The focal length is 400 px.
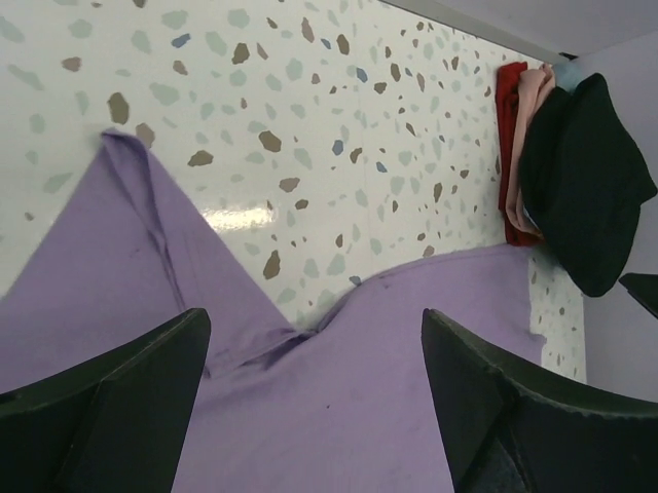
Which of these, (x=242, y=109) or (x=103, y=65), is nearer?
(x=103, y=65)

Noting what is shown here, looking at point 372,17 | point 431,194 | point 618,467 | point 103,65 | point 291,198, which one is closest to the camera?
point 618,467

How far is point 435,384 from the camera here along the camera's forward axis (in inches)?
5.06

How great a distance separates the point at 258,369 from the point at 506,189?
1.328 ft

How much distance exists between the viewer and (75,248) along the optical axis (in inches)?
9.73

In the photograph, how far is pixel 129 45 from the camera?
26.6 centimetres

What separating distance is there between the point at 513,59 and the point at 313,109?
14.90 inches

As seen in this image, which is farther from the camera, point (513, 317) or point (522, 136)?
point (513, 317)

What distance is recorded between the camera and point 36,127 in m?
0.235

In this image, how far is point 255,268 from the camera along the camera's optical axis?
32.2cm

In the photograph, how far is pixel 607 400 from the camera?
0.068m

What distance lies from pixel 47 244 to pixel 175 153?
0.099 meters

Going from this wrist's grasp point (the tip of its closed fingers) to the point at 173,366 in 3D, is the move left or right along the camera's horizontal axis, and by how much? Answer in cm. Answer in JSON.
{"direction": "left", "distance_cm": 3.8}

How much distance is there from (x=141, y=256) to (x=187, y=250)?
0.031m

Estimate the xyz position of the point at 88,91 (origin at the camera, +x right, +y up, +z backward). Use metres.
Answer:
(-0.156, 0.100, -0.251)

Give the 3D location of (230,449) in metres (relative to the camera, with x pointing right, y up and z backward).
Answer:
(-0.081, -0.155, -0.308)

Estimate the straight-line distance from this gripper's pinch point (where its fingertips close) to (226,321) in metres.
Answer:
0.178

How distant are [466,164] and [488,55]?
6.38 inches

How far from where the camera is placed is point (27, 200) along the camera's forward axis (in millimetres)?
232

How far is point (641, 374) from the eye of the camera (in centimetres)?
68.7

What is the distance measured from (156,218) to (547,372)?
25.9 cm

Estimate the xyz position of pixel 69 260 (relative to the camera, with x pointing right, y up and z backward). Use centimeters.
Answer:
(-16.4, -0.7, -24.5)

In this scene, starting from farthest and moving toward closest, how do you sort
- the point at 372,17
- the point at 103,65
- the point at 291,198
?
the point at 372,17
the point at 291,198
the point at 103,65

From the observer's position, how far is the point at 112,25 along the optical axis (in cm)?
26.0

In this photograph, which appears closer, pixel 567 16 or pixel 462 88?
pixel 462 88

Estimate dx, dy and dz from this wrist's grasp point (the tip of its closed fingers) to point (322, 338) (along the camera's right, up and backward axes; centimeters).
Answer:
(-0.4, -5.6, -21.3)

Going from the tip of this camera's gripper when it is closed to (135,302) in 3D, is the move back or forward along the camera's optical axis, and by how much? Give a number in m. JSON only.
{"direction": "forward", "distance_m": 0.120}
